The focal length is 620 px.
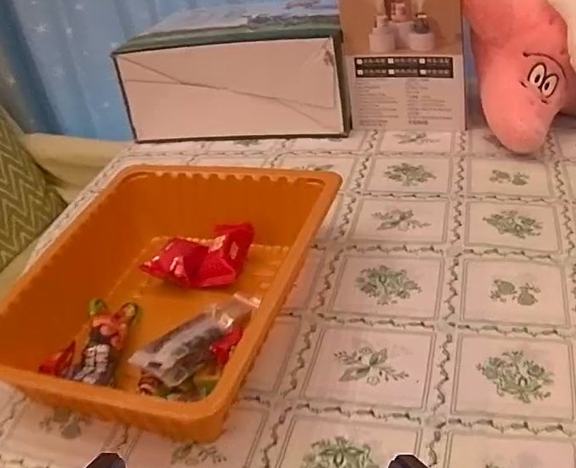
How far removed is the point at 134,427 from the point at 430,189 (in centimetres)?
35.9

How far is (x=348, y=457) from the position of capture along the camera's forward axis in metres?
0.36

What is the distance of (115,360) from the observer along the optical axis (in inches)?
17.71

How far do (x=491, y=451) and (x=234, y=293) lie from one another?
0.25 meters

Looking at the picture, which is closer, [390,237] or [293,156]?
[390,237]

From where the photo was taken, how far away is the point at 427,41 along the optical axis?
656 mm

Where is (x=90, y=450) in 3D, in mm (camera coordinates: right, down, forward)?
(-133, 144, 393)

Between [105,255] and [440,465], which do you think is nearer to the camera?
[440,465]

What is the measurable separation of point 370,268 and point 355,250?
3.0 centimetres

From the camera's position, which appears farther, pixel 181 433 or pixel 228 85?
pixel 228 85

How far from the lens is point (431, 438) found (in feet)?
1.21

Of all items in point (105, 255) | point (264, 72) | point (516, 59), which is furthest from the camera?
point (264, 72)

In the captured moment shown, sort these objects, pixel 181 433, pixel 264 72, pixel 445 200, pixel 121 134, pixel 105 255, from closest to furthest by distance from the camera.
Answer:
pixel 181 433 → pixel 105 255 → pixel 445 200 → pixel 264 72 → pixel 121 134

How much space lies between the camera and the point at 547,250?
0.50 meters

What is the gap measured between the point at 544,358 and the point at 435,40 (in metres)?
0.39

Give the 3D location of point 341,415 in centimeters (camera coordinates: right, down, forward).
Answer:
(3.5, 11.6, 39.4)

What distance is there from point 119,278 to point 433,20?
41.8 centimetres

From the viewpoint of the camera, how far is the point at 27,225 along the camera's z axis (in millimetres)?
1287

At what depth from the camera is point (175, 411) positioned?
32.9cm

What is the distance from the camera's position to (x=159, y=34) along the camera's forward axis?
2.500ft

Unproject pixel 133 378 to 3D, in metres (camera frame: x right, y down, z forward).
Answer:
(-0.113, 0.104, 0.443)

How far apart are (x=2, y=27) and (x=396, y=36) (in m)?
1.12

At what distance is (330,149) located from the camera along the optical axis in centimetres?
69.8
